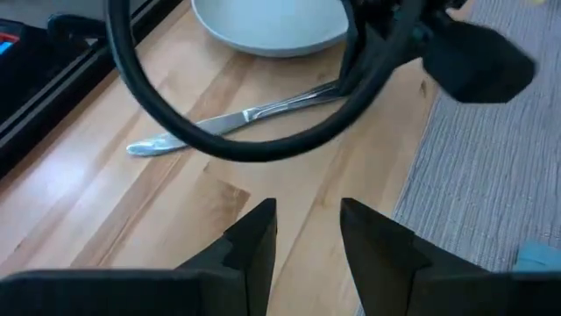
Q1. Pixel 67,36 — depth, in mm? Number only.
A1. 281

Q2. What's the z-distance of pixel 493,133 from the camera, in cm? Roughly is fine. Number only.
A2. 24

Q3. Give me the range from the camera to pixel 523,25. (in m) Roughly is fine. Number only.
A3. 0.30

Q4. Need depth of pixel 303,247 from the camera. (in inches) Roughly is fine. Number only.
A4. 8

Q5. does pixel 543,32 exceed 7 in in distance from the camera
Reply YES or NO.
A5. YES

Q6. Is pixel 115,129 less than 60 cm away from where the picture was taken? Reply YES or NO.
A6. YES

